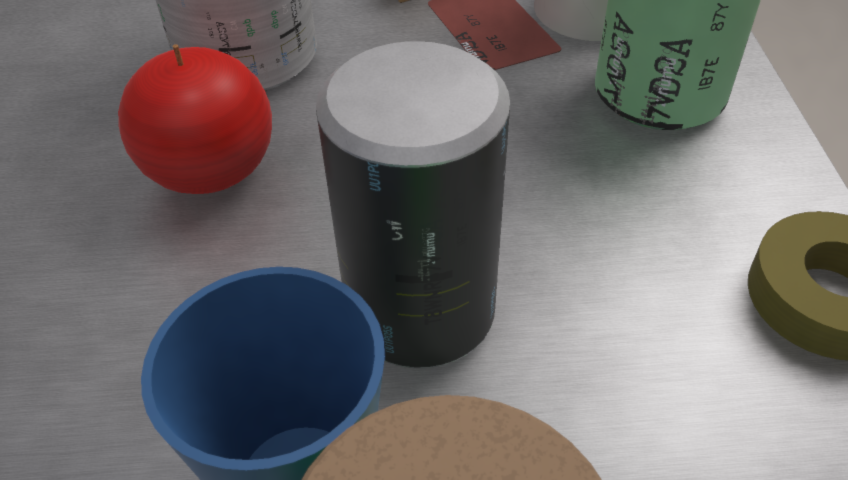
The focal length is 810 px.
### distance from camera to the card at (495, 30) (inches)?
~20.1 inches

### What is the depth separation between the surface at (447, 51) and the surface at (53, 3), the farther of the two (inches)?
~10.1 inches

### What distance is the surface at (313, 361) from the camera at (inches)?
~11.6 inches

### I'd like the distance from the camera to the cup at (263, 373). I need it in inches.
~11.7 inches

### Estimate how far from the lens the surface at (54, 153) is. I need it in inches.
~17.4 inches

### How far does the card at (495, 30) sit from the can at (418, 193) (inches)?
~11.0 inches

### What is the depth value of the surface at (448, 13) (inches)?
~20.7 inches

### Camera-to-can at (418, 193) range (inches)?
~10.4 inches

